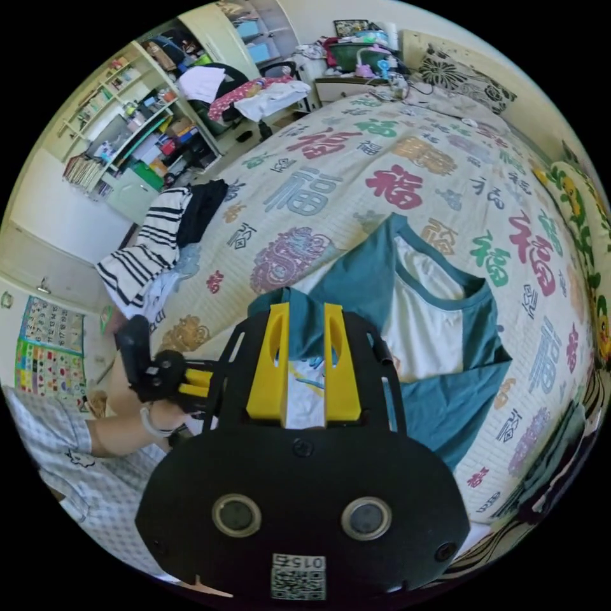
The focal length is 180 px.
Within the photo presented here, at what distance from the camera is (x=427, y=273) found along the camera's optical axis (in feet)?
0.740

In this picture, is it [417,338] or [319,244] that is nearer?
[417,338]

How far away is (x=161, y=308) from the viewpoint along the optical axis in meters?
0.350

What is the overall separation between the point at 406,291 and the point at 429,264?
2.40 inches

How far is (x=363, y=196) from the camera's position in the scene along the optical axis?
0.281 m

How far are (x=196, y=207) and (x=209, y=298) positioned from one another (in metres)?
0.227

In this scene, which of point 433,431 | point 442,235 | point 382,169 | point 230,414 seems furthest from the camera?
point 382,169

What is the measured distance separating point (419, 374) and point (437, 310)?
91mm

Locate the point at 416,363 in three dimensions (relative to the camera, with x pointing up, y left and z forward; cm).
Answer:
(-6.8, -14.5, 20.5)

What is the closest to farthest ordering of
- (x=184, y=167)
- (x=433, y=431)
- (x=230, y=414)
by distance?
1. (x=230, y=414)
2. (x=433, y=431)
3. (x=184, y=167)

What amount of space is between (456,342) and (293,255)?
280 mm

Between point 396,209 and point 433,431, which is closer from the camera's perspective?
point 433,431

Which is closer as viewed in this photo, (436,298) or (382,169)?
(436,298)

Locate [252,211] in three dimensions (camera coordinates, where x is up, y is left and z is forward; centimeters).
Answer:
(21.0, 11.5, 33.7)

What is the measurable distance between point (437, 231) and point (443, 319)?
5.86 inches

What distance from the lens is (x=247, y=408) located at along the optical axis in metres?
0.060

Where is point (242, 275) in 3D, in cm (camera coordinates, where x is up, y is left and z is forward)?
(6.2, 11.4, 30.4)

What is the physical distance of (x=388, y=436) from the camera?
0.151 ft

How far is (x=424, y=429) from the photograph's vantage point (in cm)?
17.8

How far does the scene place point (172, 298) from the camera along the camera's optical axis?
35.0cm

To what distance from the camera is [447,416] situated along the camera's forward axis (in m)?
0.172

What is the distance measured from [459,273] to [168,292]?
580 millimetres

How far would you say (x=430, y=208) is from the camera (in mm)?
245
